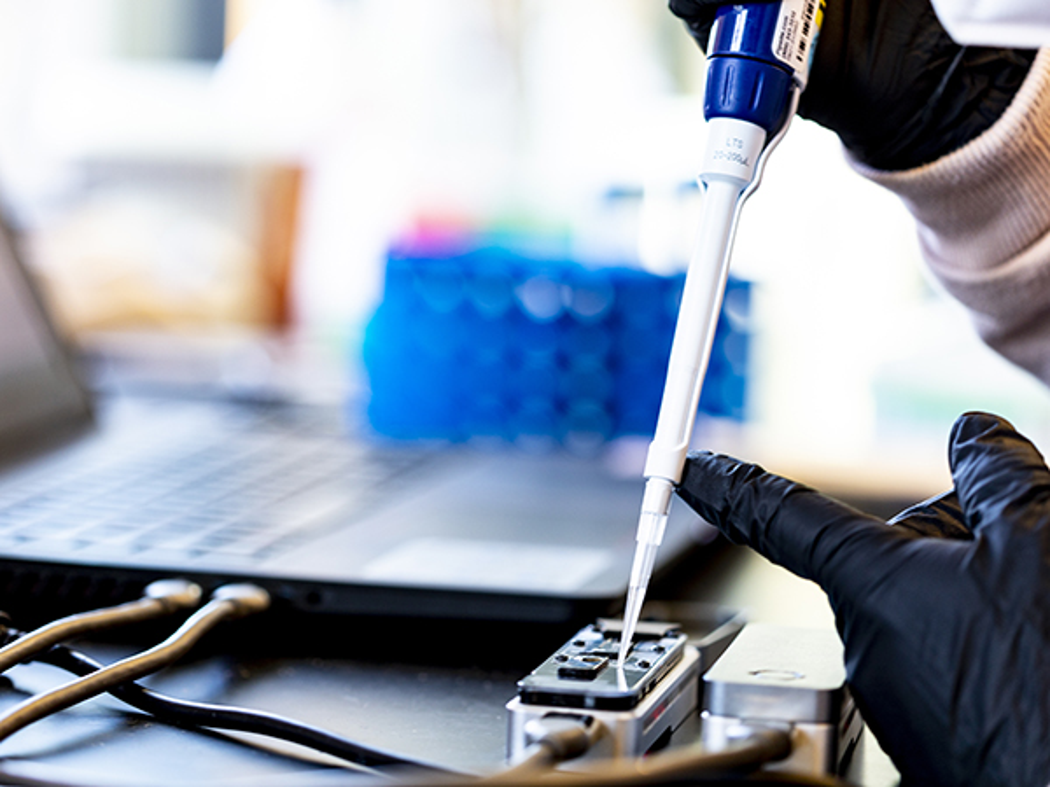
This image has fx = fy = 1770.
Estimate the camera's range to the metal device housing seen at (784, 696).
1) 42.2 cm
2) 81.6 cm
1)
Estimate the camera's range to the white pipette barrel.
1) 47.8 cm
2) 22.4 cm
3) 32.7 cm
1)
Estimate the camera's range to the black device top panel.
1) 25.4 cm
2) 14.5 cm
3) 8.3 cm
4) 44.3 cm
4)
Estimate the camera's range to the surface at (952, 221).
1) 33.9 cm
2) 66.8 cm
2)
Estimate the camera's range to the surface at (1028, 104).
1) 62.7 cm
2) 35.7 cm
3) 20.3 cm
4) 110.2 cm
1)
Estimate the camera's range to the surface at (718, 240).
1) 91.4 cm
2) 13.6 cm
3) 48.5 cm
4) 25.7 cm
3)
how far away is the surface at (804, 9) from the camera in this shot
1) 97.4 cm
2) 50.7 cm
2)
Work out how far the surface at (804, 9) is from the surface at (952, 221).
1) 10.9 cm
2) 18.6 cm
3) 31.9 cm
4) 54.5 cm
2)
